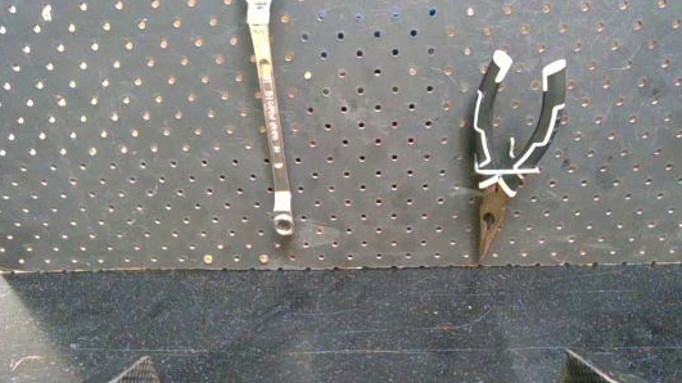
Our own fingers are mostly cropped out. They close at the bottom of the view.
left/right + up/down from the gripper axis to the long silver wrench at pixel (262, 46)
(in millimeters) Left 72 millimeters, then up 57 millimeters
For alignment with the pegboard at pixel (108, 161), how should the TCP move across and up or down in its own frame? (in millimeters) Left 214 millimeters, then down 31 millimeters
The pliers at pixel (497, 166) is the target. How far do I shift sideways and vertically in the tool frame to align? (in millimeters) Right 103 millimeters, then down 31 millimeters
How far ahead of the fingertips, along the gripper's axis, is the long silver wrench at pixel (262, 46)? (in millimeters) About 231 millimeters
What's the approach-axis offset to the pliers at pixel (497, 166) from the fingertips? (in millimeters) About 253 millimeters
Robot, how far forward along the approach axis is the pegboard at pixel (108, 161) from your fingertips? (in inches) About 9.7 inches
